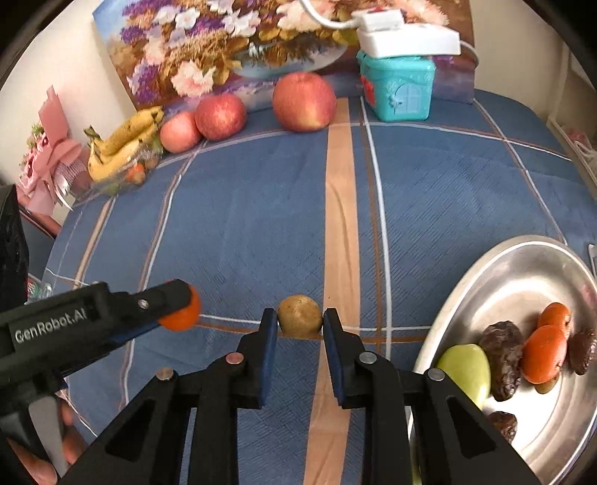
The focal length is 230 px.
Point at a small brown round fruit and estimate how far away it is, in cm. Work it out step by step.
Position in the image: (299, 313)
Opposite edges: (299, 294), (299, 338)
Size in the image = 338 − 294 = 44 px
Actual size ≈ 2.3 cm
Depth = focal length × actual size / size in the image = 230 × 2.3 / 44 = 12.0 cm
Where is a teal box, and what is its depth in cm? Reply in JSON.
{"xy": [399, 84], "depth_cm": 17.3}
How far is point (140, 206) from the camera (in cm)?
27.1
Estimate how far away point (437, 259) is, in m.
0.14
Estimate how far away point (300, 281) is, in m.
0.16
